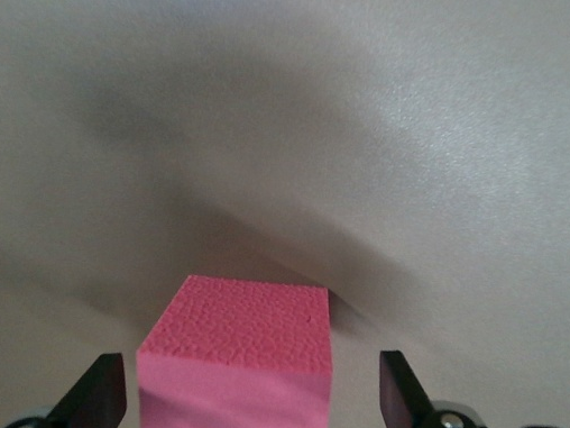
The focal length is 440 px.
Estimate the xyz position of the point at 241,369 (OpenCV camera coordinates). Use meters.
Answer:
(-0.012, 0.043, 0.123)

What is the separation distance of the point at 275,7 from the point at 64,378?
18.8 centimetres

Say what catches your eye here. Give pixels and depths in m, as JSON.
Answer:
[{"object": "pink-red block", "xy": [239, 366], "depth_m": 0.123}]

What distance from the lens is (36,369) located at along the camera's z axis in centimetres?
20.3

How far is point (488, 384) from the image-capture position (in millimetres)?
187

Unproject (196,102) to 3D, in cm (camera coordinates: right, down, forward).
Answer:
(-3.4, -4.3, 16.5)

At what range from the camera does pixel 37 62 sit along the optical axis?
6.53 inches

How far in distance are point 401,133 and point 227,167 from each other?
0.068m

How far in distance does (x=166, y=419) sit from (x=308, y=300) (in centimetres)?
6.3

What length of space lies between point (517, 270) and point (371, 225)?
0.061m

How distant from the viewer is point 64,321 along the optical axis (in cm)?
19.5

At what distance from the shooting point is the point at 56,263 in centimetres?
18.8

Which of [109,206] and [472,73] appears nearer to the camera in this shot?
[472,73]

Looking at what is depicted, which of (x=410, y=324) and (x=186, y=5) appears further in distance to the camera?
(x=410, y=324)

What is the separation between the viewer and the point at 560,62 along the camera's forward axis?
0.498ft

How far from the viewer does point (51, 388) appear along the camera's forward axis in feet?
0.674

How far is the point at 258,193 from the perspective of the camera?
0.567ft
